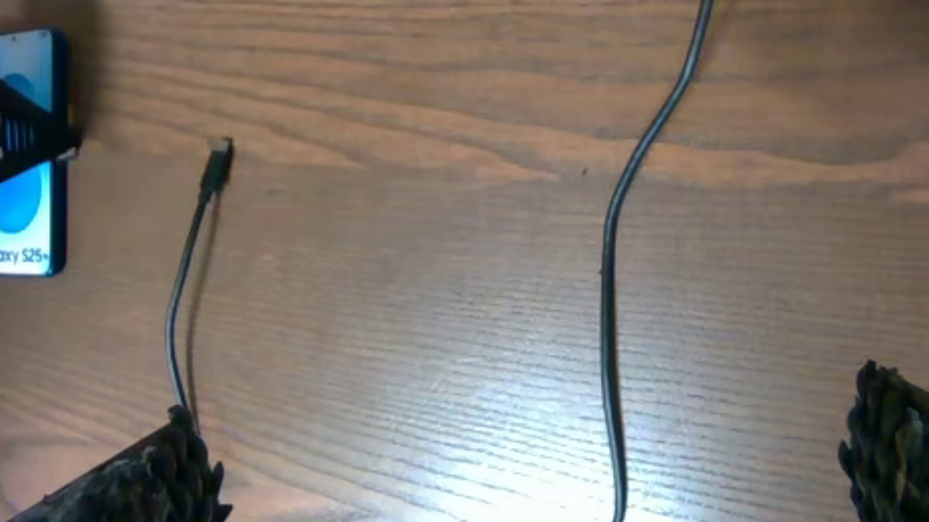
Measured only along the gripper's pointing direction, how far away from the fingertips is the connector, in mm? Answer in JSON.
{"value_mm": 264}

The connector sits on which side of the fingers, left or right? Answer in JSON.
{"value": "left"}

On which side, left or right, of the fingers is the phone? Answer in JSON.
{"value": "left"}

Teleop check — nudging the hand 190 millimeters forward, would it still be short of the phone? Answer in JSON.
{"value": true}

